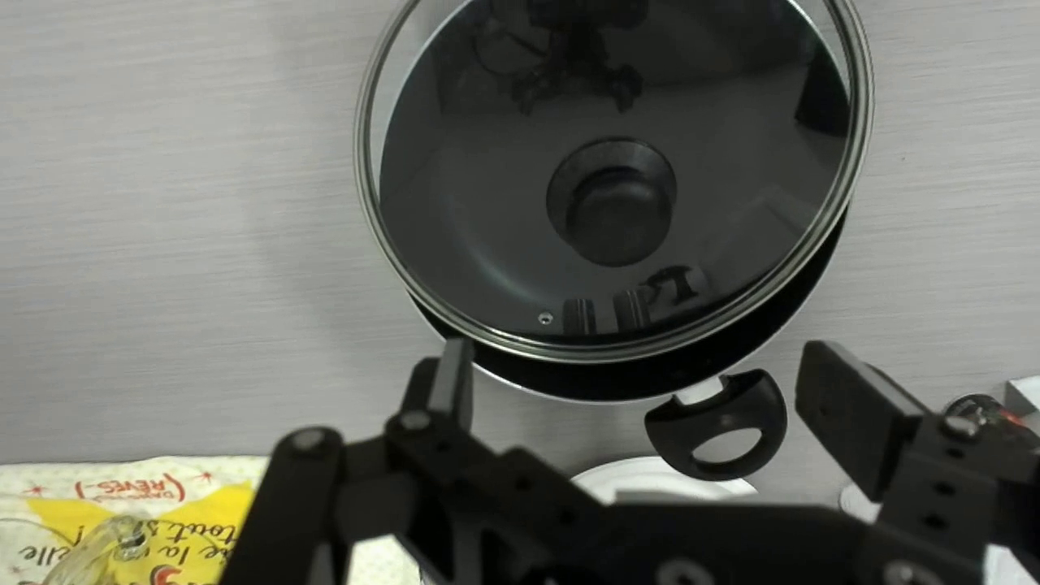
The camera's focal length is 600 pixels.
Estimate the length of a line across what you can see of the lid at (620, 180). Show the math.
Real span ≈ 24.0 cm
Endpoints: (360, 180), (851, 180)
Span in pixels = 851 − 360 = 491 px
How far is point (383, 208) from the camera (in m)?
0.318
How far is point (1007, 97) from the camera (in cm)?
38.2
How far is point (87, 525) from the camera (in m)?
0.548
